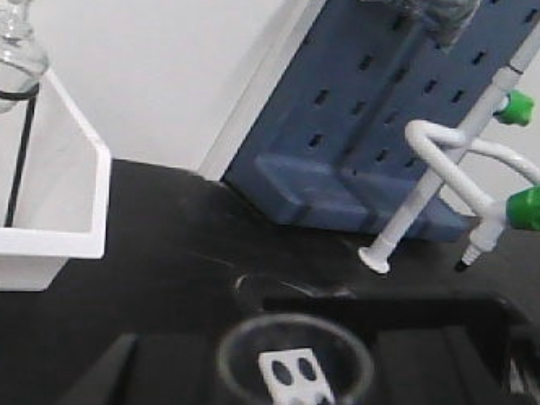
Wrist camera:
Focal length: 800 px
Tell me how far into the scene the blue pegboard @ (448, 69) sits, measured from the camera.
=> 103.2 cm.
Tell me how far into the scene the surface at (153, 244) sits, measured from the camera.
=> 75.7 cm.
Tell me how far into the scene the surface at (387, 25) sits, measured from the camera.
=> 91.5 cm.
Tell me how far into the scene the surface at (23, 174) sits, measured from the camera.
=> 63.7 cm.
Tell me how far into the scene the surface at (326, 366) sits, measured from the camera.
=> 10.7 cm.
